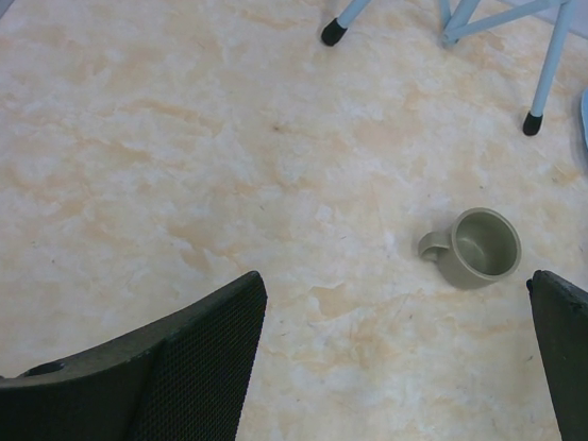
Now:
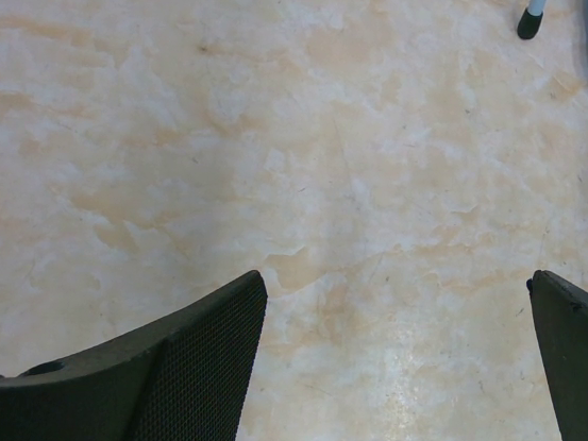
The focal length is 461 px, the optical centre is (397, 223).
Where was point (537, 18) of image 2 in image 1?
[538, 119]
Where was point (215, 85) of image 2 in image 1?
[283, 154]
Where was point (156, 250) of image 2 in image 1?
[225, 273]
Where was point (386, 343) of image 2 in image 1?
[408, 373]
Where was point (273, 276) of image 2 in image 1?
[315, 304]
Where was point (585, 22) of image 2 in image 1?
[580, 126]
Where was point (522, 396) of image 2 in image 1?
[533, 439]
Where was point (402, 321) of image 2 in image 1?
[422, 355]
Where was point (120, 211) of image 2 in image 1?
[202, 241]
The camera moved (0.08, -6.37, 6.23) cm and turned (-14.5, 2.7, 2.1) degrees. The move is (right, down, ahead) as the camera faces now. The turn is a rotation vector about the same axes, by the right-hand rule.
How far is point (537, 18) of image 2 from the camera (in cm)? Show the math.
Match in image 1: (538, 119)
Lens distortion: small
Without the rotation = (538, 119) rotated by (14.5, -2.7, -2.1) degrees = (520, -17)
Parallax in y = -17 - 18 = -35 px
Pixels from centre = -17 - 223 = -240 px
Depth = (focal length · move down - pixels from centre · move ahead) / parallax = (461 · (-6.37) - (-240) · 6.23) / (-35) = (-2936.57 - (-1495.2)) / (-35) = -1441.37 / (-35) = 41.2 cm
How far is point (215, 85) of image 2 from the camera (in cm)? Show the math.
Match in image 1: (283, 154)
Lens distortion: small
Without the rotation = (283, 154) rotated by (14.5, -2.7, -2.1) degrees = (245, 31)
Parallax in y = 31 - 85 = -54 px
Pixels from centre = 31 - 223 = -192 px
Depth = (focal length · move down - pixels from centre · move ahead) / parallax = (461 · (-6.37) - (-192) · 6.23) / (-54) = (-2936.57 - (-1196.16)) / (-54) = -1740.41 / (-54) = 32.2 cm
